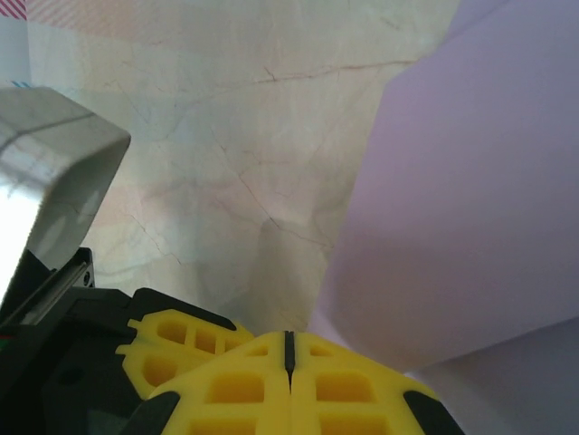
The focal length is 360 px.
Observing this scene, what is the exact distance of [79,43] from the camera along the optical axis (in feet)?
0.968

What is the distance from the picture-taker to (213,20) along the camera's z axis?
0.472 feet

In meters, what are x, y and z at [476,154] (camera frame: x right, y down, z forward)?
(0.041, -0.014, 0.076)

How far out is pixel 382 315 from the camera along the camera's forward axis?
0.325 ft

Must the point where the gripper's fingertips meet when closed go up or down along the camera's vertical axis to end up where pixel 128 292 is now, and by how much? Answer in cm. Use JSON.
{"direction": "down", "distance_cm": 2.1}

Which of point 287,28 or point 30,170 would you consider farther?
point 287,28

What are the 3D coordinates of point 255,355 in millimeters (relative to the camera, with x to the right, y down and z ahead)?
(-7, 30, 78)

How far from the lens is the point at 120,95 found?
23.5 centimetres

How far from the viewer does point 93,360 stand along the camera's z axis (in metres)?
0.099

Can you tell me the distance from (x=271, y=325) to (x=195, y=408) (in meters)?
0.080

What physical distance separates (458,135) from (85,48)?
30.9cm

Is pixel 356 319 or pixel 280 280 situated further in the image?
pixel 280 280

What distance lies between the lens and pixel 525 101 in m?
0.068

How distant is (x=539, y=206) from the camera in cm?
6.8

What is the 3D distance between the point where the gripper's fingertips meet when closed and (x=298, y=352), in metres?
0.016

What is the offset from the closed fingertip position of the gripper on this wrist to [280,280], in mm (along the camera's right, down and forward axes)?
(-3, -12, 38)

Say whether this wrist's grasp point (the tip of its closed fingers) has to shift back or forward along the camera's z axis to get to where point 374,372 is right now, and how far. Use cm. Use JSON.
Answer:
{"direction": "back", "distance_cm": 2.4}

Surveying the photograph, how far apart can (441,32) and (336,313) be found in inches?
3.18

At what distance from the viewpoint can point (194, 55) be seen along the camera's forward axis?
0.158 meters

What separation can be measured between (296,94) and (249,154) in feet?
0.105

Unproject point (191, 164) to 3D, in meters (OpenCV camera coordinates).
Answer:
(-0.045, -0.026, 0.172)

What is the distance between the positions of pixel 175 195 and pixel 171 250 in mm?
33

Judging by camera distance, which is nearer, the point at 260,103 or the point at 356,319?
the point at 356,319

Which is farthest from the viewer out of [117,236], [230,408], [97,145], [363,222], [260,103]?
[117,236]

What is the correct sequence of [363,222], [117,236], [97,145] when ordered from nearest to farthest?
[97,145] < [363,222] < [117,236]

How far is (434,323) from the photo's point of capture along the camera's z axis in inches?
3.44
